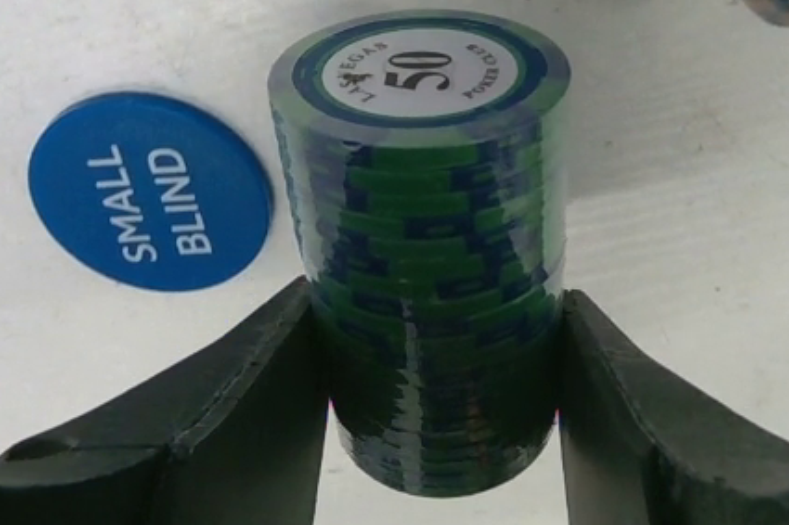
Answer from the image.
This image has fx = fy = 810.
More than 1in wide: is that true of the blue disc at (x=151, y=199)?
yes
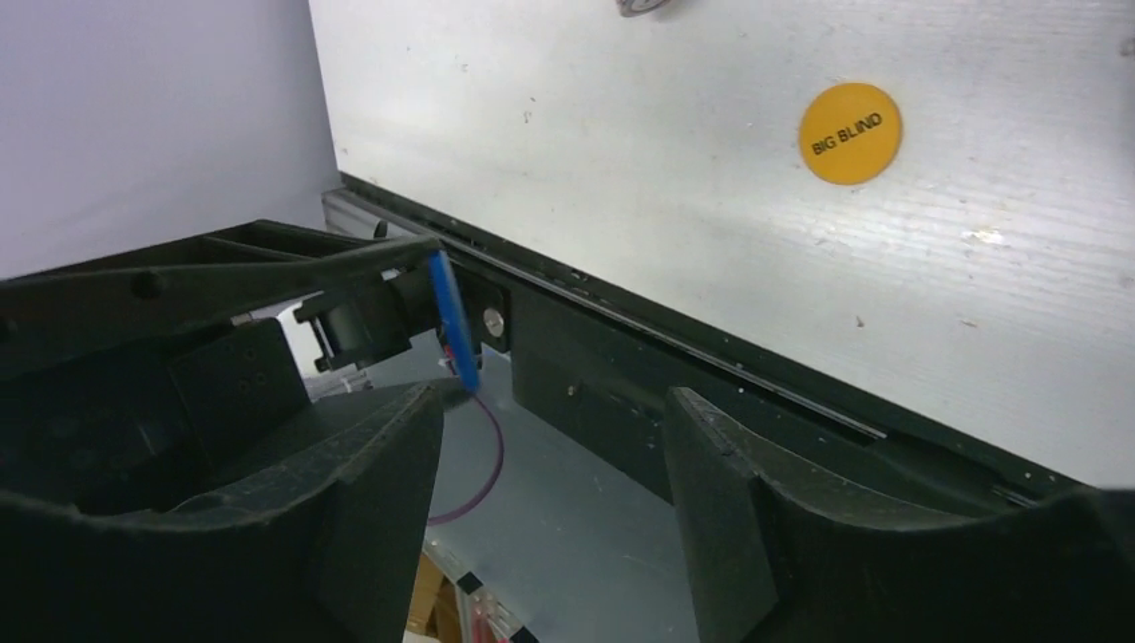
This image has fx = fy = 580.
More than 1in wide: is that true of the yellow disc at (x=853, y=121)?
yes
